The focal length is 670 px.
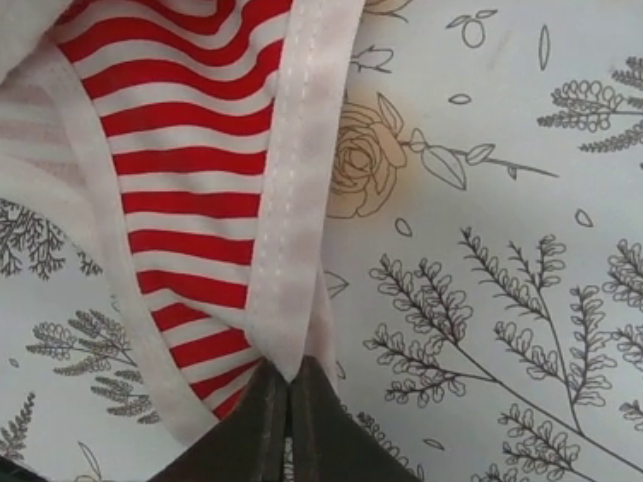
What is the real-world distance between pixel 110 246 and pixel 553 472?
0.11 metres

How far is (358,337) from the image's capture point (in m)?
0.16

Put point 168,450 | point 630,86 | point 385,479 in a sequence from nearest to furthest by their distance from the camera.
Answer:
point 385,479
point 630,86
point 168,450

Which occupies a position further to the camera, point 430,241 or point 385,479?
point 430,241

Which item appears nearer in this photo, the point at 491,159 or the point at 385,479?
the point at 385,479

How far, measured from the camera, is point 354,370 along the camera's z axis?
0.16 meters

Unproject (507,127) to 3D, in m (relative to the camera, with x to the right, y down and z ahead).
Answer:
(0.039, -0.024, 0.144)

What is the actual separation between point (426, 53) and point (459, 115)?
1.5 centimetres

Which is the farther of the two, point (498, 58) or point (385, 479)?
point (498, 58)

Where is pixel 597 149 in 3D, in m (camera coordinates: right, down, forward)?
(0.056, -0.018, 0.140)

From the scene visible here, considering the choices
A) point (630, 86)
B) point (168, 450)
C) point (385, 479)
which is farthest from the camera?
point (168, 450)

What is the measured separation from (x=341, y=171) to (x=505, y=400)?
0.06 m

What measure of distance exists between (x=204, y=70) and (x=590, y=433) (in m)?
0.12

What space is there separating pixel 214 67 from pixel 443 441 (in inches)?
3.89

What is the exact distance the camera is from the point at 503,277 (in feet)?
0.48

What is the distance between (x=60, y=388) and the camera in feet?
0.59

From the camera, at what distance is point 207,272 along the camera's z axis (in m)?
0.14

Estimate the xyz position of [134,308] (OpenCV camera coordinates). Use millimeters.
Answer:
(-43, 16, 152)

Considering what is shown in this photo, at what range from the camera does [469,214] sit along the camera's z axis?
0.484 ft

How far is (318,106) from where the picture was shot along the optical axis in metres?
0.14

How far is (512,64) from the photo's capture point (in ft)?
0.47

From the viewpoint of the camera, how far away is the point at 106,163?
15.3 cm
